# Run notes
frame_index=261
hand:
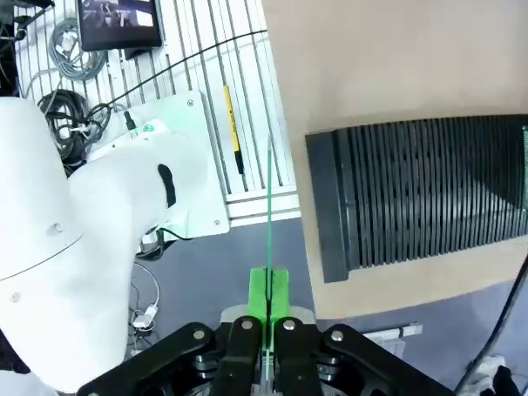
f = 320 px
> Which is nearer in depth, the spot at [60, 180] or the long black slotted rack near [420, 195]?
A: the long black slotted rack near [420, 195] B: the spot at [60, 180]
B: the spot at [60, 180]
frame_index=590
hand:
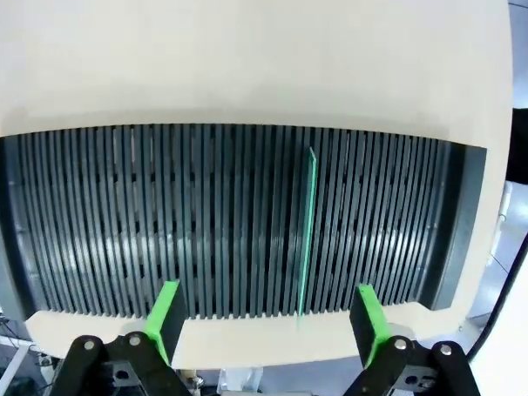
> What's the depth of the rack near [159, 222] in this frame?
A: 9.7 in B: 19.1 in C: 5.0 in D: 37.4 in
A: 9.7 in
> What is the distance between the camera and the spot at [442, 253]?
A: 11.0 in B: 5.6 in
A: 11.0 in
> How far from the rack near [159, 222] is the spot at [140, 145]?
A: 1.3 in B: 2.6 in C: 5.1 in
B: 2.6 in
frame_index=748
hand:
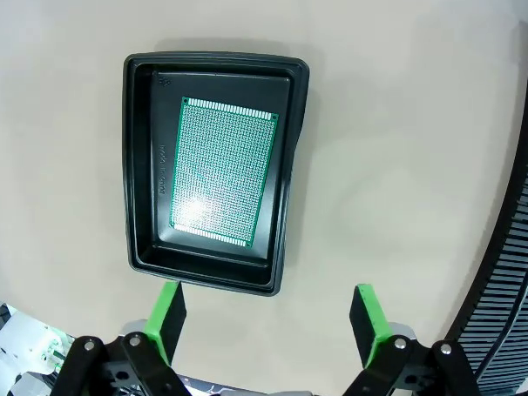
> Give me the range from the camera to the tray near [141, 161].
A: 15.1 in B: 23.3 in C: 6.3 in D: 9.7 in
D: 9.7 in
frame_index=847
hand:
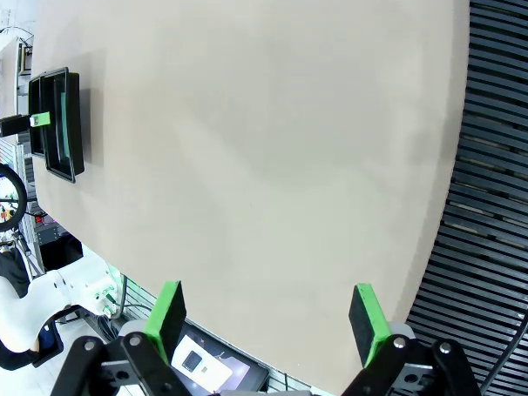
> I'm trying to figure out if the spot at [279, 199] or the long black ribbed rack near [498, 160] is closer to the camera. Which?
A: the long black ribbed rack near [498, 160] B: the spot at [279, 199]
A: the long black ribbed rack near [498, 160]
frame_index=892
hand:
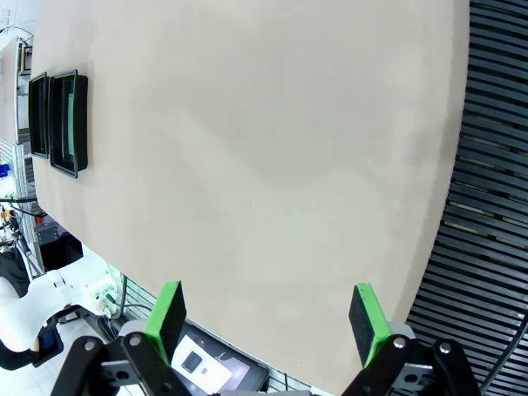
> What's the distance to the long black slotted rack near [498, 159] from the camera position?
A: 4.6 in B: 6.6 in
B: 6.6 in
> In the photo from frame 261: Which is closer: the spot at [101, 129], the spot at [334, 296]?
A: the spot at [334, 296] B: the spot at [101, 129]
A: the spot at [334, 296]
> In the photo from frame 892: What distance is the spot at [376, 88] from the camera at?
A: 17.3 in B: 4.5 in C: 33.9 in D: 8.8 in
D: 8.8 in
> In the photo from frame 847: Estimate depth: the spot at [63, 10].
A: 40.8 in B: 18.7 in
B: 18.7 in
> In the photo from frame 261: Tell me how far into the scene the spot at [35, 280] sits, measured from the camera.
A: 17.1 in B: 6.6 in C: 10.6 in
B: 6.6 in
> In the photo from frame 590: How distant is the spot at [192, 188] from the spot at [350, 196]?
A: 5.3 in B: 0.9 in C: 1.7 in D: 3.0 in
A: 5.3 in
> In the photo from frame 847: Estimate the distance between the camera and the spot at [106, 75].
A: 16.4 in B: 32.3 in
A: 16.4 in
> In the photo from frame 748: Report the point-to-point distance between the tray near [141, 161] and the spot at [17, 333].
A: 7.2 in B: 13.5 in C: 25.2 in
C: 25.2 in
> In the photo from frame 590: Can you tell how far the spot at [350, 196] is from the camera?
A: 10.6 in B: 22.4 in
A: 10.6 in
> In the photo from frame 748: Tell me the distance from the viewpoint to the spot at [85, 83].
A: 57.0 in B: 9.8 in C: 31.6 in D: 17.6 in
B: 9.8 in
